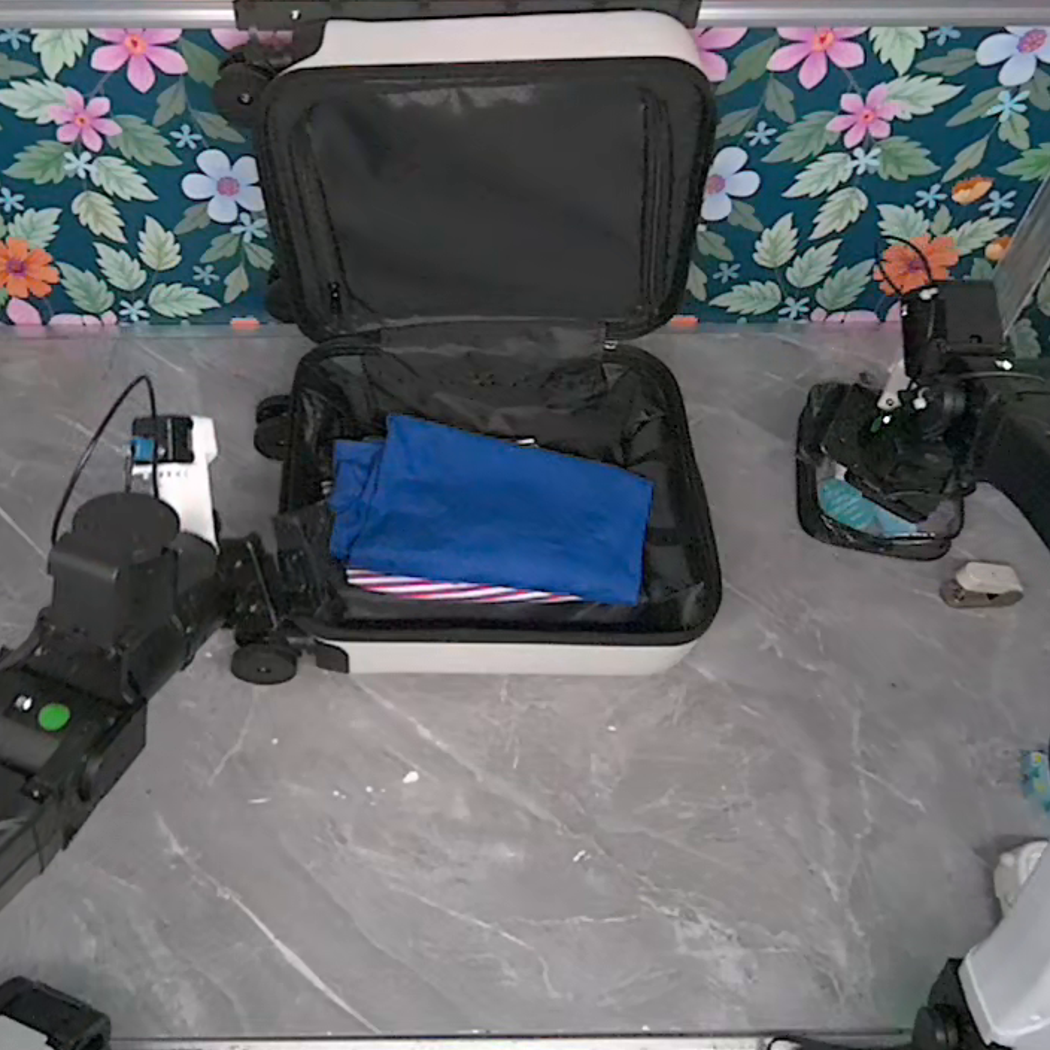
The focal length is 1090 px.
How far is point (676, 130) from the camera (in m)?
0.887
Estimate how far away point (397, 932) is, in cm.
82.9
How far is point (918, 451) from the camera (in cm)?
77.0
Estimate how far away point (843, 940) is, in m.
0.825
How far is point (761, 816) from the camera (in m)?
0.886
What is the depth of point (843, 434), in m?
0.849
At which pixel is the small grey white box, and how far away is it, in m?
(974, 585), 0.983 m
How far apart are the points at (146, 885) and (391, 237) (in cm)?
58.4
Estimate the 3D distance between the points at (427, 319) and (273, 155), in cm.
25.2
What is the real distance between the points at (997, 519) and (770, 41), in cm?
51.3
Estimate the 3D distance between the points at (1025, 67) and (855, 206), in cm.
19.5
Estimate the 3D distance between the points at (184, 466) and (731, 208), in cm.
71.2
